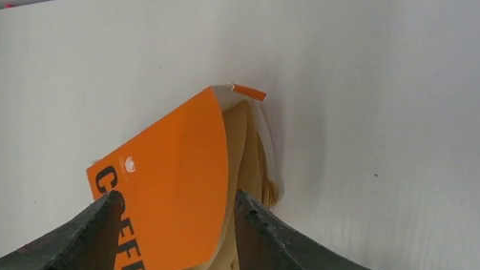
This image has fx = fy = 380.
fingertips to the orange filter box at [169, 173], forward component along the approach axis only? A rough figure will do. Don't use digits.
five centimetres
